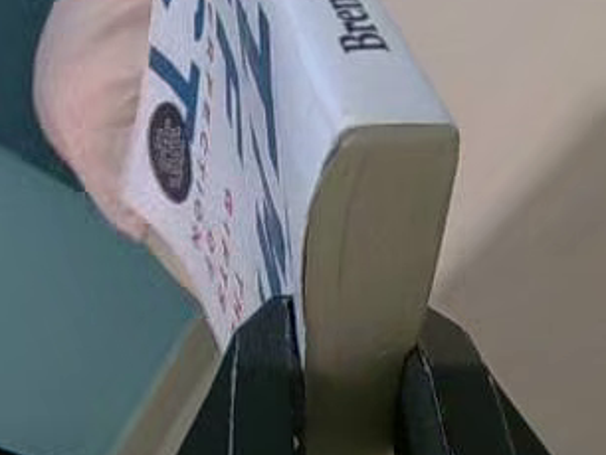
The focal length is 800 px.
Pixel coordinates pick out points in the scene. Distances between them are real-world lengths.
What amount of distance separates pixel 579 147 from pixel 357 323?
289 millimetres

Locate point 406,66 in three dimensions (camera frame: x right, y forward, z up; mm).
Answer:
(11, 85, 17)

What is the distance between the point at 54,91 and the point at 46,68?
3.6 centimetres

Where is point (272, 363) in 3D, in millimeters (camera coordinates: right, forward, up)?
(-3, 86, -15)

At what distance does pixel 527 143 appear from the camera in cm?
37.8

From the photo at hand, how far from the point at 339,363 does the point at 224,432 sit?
0.016m

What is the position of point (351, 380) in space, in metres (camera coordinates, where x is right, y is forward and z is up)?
(0.005, 0.088, -0.017)

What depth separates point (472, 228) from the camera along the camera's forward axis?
0.374 m

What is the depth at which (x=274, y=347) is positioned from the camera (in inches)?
3.51

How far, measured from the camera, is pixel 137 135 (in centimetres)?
26.3

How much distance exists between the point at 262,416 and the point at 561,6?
0.390 meters

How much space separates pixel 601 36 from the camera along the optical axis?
1.242ft

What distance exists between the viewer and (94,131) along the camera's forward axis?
2.636ft

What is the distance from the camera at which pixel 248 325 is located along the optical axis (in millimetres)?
94

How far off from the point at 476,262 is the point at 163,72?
182 millimetres

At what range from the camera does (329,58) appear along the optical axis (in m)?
0.085

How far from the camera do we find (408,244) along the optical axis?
81 mm
